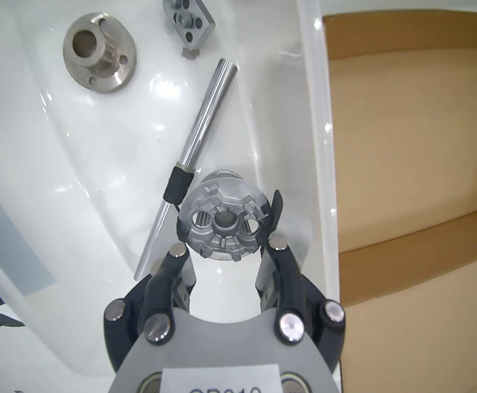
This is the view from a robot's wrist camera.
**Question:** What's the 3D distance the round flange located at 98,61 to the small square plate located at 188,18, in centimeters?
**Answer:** 7.2

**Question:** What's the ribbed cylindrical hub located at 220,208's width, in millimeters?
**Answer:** 54

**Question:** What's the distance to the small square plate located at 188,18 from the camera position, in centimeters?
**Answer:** 11.6

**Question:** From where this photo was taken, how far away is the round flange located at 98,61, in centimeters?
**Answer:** 12.1

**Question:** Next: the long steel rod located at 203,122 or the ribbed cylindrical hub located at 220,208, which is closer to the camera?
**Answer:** ribbed cylindrical hub

